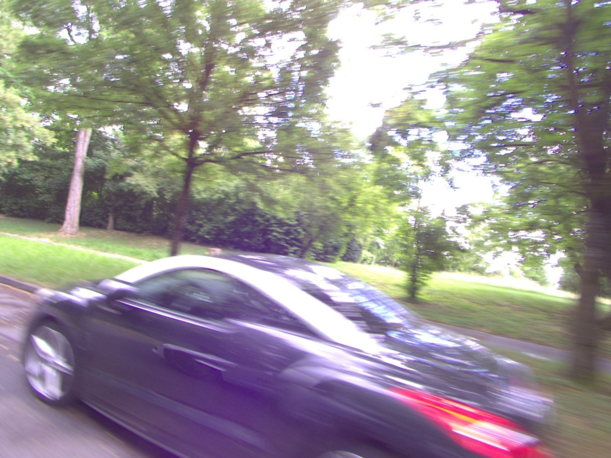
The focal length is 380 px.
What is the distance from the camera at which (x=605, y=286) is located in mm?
4616

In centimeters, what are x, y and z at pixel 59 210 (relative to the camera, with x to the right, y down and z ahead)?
(-1502, -107, 2283)

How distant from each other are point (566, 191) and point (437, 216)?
4.59 m

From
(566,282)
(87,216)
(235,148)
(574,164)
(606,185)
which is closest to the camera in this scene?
(606,185)

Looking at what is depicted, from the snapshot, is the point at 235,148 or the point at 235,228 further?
the point at 235,228

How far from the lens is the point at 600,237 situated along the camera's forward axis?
15.4 feet

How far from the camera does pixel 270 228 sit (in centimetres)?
1826

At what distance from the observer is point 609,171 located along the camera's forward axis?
4.71 metres

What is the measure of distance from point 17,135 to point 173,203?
787 centimetres

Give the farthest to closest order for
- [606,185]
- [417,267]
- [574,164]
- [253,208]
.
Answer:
[253,208] → [417,267] → [574,164] → [606,185]

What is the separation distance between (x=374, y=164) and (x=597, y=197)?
9842 millimetres

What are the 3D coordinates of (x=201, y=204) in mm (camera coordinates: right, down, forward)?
(-5232, -1206, 18838)

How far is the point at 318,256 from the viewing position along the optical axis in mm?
17990

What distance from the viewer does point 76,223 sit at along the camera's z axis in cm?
1988

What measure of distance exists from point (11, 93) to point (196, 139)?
8.19 metres

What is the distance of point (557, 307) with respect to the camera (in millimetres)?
12619

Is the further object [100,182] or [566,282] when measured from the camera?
[566,282]

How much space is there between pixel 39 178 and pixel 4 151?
43.0 feet

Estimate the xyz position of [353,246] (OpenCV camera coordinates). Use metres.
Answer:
(3.74, 1.33, 29.59)

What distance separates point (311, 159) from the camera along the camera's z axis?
801 cm

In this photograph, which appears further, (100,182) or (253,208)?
(100,182)

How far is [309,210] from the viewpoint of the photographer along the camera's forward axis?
14.5 m

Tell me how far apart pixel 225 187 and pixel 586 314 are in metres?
15.5
